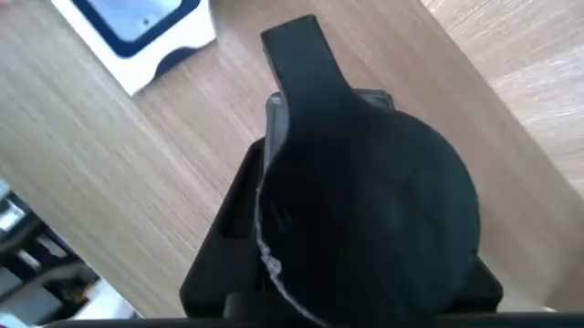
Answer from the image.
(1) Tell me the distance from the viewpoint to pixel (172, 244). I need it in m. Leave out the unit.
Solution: 0.30
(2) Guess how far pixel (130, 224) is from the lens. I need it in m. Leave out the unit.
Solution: 0.30
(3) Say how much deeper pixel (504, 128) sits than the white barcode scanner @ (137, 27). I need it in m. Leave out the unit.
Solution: 0.12
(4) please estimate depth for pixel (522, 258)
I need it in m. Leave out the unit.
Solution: 0.38
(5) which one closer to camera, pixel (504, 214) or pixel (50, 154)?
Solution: pixel (50, 154)
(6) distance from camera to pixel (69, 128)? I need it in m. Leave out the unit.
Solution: 0.29
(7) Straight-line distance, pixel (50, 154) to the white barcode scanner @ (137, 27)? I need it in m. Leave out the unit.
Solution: 0.15
